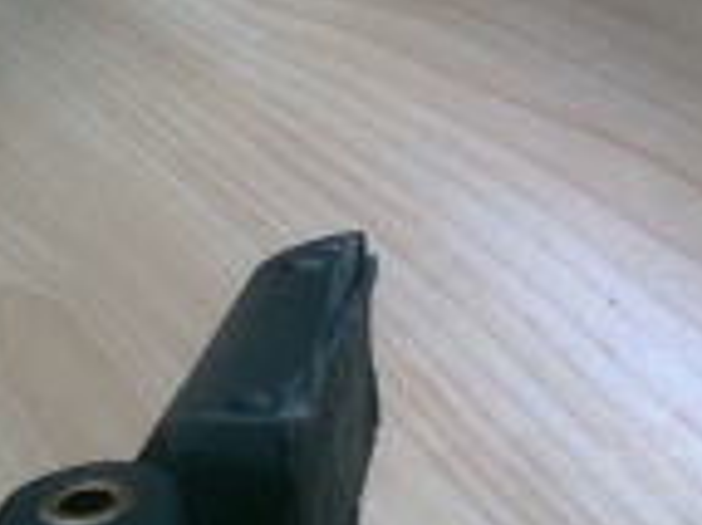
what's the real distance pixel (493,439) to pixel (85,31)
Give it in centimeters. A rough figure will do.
21cm

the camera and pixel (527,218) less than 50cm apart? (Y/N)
Y.

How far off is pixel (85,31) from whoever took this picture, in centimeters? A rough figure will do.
Its depth is about 35cm.

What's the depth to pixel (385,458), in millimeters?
The camera is 220mm from pixel (385,458).

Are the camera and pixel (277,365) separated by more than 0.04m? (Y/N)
Y.

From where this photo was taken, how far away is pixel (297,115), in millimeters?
Approximately 289mm.

